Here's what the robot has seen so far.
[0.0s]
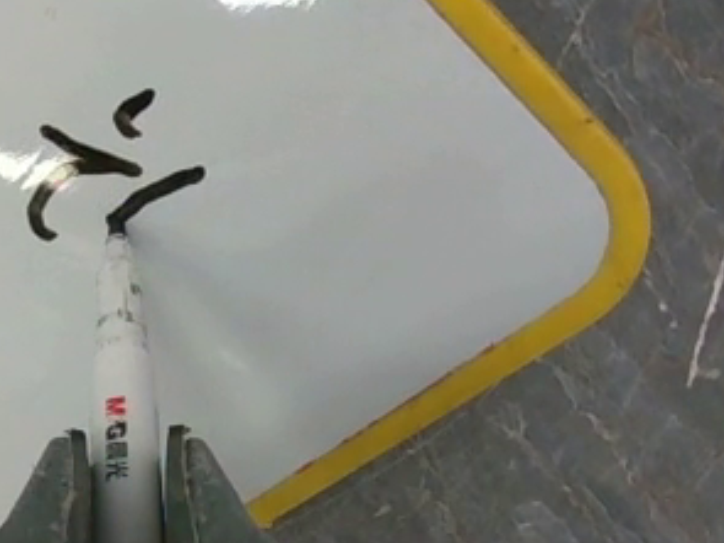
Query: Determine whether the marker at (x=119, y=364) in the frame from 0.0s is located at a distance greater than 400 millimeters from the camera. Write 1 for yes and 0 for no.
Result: 0
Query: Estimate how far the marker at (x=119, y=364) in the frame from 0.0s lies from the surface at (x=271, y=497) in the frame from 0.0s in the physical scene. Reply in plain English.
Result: The marker at (x=119, y=364) in the frame from 0.0s lies at a distance from the surface at (x=271, y=497) in the frame from 0.0s of about 65 millimeters.
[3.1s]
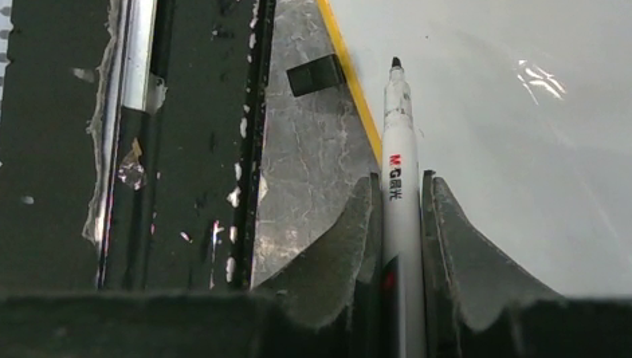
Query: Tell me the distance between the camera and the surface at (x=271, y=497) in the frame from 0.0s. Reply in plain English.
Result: Seen from the camera, the surface at (x=271, y=497) in the frame from 0.0s lies at a depth of 210 millimeters.
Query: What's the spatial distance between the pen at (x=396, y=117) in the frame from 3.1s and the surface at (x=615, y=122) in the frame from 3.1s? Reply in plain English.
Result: Going straight from the pen at (x=396, y=117) in the frame from 3.1s to the surface at (x=615, y=122) in the frame from 3.1s covers 72 millimeters.
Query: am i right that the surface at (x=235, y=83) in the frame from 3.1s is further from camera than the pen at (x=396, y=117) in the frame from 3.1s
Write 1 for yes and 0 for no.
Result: 1
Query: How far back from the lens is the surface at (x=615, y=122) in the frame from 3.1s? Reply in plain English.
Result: Measured from the camera, the surface at (x=615, y=122) in the frame from 3.1s is 171 millimeters away.
